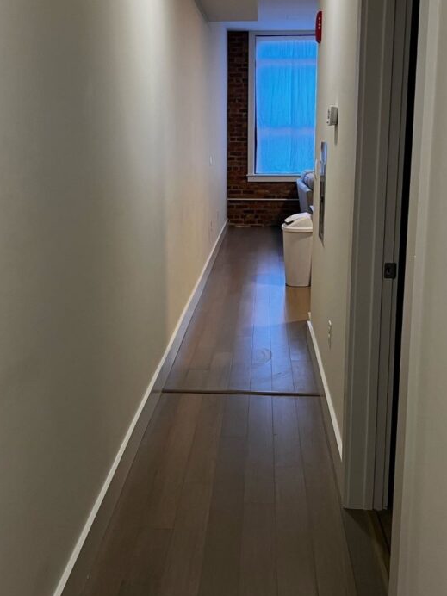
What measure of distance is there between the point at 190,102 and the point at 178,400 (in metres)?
2.55

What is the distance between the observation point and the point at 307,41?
9595 mm

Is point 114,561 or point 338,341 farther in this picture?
point 338,341

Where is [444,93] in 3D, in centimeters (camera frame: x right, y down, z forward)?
(41, -38, 126)

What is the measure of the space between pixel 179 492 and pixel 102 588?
2.04ft

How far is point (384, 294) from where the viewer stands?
2424mm

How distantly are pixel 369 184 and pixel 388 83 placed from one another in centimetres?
34

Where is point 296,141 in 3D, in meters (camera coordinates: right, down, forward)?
(1.06, -2.26, 9.92)

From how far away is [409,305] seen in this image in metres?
1.55

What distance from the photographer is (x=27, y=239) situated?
1.69 meters

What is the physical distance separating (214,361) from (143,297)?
1.09m

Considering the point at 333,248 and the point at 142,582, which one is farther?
the point at 333,248

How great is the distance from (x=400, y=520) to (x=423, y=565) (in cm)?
17

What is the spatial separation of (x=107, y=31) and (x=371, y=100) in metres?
0.98

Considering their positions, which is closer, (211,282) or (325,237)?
(325,237)

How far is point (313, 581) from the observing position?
2235 mm

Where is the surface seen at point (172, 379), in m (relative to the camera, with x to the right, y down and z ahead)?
(-0.29, 0.46, 3.99)

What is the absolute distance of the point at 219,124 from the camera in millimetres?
7932

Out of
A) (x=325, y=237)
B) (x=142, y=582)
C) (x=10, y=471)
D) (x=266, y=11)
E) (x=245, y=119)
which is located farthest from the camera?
(x=245, y=119)

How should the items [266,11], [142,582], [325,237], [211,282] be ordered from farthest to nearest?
1. [266,11]
2. [211,282]
3. [325,237]
4. [142,582]

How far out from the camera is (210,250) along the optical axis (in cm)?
715

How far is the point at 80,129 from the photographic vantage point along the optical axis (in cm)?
215

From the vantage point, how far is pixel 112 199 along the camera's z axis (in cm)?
260
